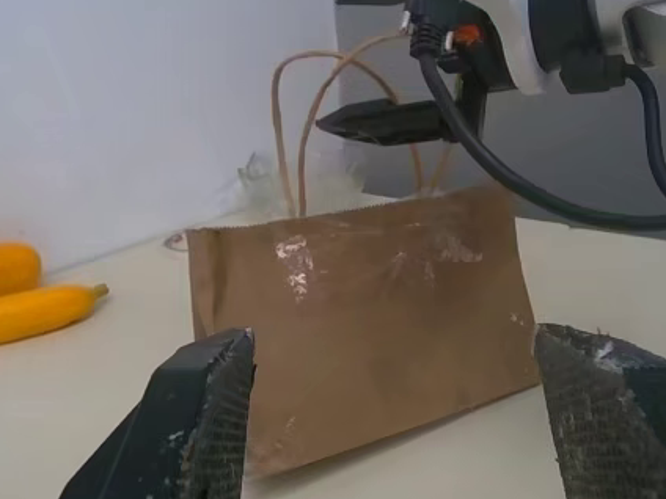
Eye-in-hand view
**Question:** what is distance of the bag @ <371, 320> to the camera
[A] 65 centimetres
[B] 33 centimetres
**Answer:** B

**Question:** Which one is more distant from the lens: the spot at <360, 218> or the spot at <589, 474>?
[A] the spot at <360, 218>
[B] the spot at <589, 474>
**Answer:** A

**Question:** From the camera's point of view, which is nearer: the spot at <435, 46> or the spot at <362, 462>?
[A] the spot at <362, 462>
[B] the spot at <435, 46>
**Answer:** B

**Question:** Estimate the true distance between the spot at <338, 201> and the bag @ <371, 320>.
[A] 13 centimetres
[B] 24 centimetres
[C] 44 centimetres
**Answer:** C

